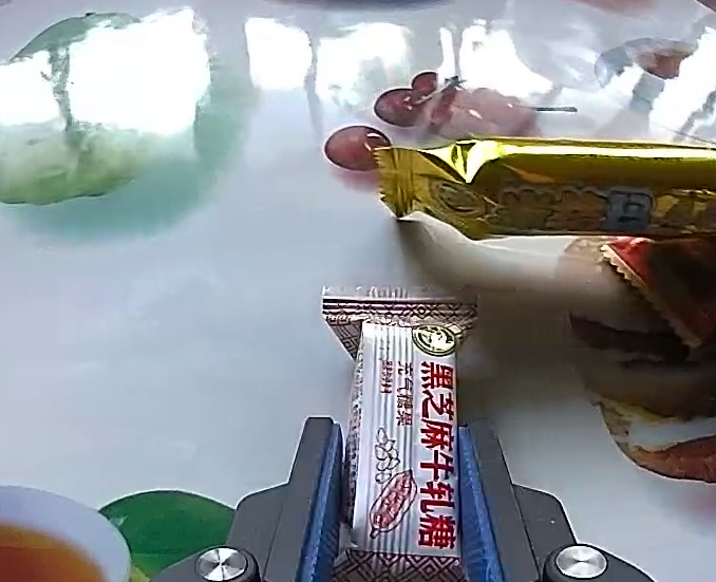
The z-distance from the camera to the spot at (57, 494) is 11.7 cm.
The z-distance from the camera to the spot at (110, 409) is 12.9 cm.
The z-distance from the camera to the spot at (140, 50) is 19.6 cm.
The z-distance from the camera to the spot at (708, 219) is 14.1 cm.
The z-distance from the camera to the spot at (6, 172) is 16.1 cm.
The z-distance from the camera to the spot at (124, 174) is 16.5 cm.
